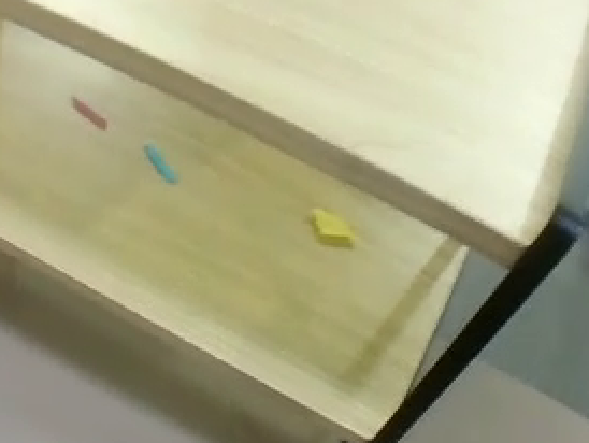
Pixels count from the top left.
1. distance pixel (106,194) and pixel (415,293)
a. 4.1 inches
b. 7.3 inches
b. 7.3 inches
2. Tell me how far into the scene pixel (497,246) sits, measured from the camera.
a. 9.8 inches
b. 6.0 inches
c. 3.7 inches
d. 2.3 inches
a. 9.8 inches
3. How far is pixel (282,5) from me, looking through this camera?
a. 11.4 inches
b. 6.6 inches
a. 11.4 inches
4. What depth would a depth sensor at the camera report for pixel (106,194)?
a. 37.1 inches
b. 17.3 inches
b. 17.3 inches
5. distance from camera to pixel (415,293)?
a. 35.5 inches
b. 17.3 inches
b. 17.3 inches
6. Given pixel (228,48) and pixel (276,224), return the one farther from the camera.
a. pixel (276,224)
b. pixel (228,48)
a. pixel (276,224)
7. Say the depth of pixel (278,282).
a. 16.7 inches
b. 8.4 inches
a. 16.7 inches
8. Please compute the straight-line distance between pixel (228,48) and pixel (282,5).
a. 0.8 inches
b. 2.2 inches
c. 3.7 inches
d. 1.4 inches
d. 1.4 inches
